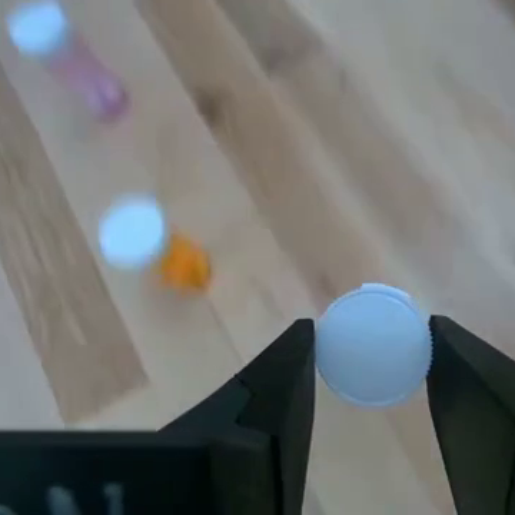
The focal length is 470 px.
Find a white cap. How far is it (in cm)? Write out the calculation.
Location: (371, 326)
Endpoints: (373, 283), (373, 406)
Apparent span = 406 - 283 = 123 px
Real span ≈ 2.7 cm
Distance = focal length · real span / apparent span = 470 · 2.7 / 123 = 10.3 cm
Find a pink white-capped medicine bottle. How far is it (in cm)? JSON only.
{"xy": [47, 42], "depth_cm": 20.7}
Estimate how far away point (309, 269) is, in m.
0.230
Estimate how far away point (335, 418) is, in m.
0.211
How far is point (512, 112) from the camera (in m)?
0.239
